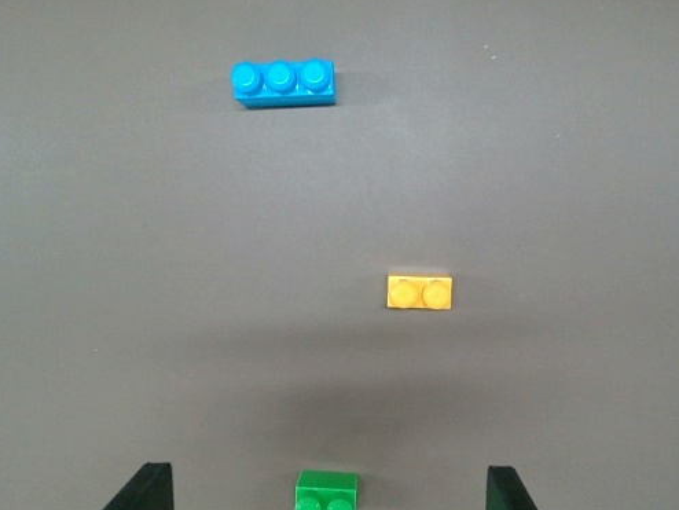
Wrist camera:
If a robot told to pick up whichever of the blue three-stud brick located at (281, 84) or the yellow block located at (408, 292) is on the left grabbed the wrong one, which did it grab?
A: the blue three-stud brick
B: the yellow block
B
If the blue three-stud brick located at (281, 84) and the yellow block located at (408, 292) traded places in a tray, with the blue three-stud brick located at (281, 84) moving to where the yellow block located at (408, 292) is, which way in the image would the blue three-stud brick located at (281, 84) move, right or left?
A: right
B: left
A
